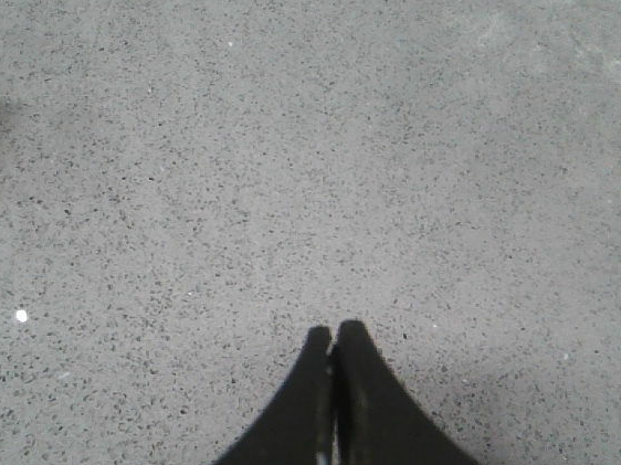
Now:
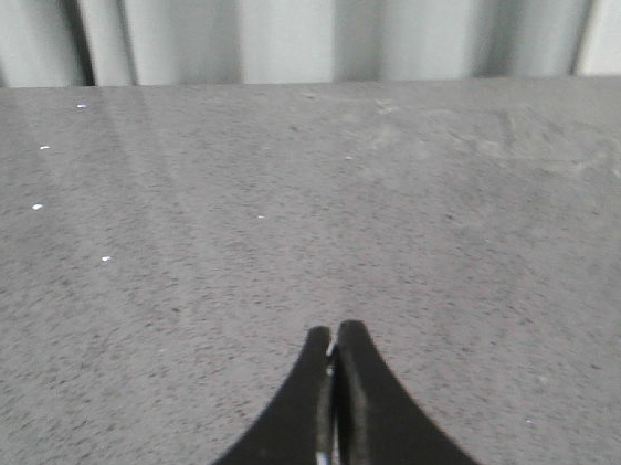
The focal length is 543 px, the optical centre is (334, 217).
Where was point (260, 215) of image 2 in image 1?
[342, 132]
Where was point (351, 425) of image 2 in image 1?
on the gripper
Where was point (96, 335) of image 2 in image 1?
[156, 280]
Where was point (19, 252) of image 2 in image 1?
[54, 142]
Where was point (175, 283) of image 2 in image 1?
[244, 218]
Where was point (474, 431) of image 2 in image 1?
[569, 461]
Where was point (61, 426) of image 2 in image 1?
[129, 398]
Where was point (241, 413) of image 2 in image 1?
hidden
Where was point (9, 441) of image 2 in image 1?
[72, 410]
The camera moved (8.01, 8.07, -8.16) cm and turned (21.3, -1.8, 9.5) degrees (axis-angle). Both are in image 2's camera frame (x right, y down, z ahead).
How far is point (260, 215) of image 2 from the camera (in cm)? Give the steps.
Same point in image 1: (342, 132)
Lens distortion: small
Corrected for the turn = (342, 132) rotated by (-21.3, 1.8, -9.5) degrees = (362, 334)
Parallax in y = 334 - 215 = 119 px
Pixels from centre = 334 - 217 = 117 px
Depth = (focal length × move down - pixels from centre × move ahead) / parallax = (543 × 8.07 - 117 × (-8.16)) / 119 = (4382.01 - (-954.72)) / 119 = 5336.73 / 119 = 44.8 cm
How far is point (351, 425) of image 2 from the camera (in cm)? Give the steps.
Same point in image 1: it moves with the camera, so can't triangulate
Depth ≈ 8.4 cm
